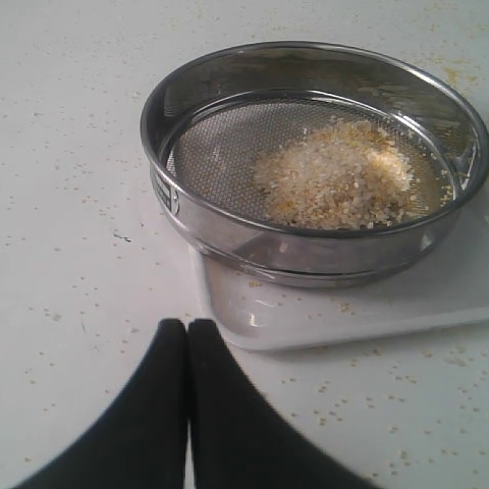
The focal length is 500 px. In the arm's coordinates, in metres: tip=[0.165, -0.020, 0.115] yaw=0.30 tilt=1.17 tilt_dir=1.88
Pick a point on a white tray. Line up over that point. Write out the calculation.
White tray: at (455, 287)
Going straight down, the gripper lands: below the picture
Offset right in the picture: about 0.150 m
Offset up in the picture: about 0.115 m
Picture right, in the arm's axes = (cos(yaw), sin(yaw)) = (cos(0.30), sin(0.30)) = (0.955, 0.296)
Picture up, in the arm's axes = (-sin(yaw), cos(yaw)) = (-0.296, 0.955)
Move = offset right * picture right + offset up * picture up = 0.150 * (0.955, 0.296) + 0.115 * (-0.296, 0.955) = (0.109, 0.154) m
Goal = tip + move = (0.165, -0.020) + (0.109, 0.154) = (0.274, 0.134) m
Distance to move = sqrt(0.109^2 + 0.154^2) = 0.189 m
Lined up before the move (within 0.02 m)? 0.189 >= 0.02, so no
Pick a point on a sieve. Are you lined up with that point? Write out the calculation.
Sieve: at (242, 102)
Going straight down, the gripper lands: below the picture
Offset right in the picture: about 0.047 m
Offset up in the picture: about 0.289 m
Picture right, in the arm's axes = (cos(yaw), sin(yaw)) = (cos(0.30), sin(0.30)) = (0.955, 0.296)
Picture up, in the arm's axes = (-sin(yaw), cos(yaw)) = (-0.296, 0.955)
Move = offset right * picture right + offset up * picture up = 0.047 * (0.955, 0.296) + 0.289 * (-0.296, 0.955) = (-0.041, 0.290) m
Goal = tip + move = (0.165, -0.020) + (-0.041, 0.290) = (0.124, 0.270) m
Distance to move = sqrt((-0.041)^2 + 0.290^2) = 0.293 m
Lined up (within 0.02 m)? 0.293 >= 0.02, so no
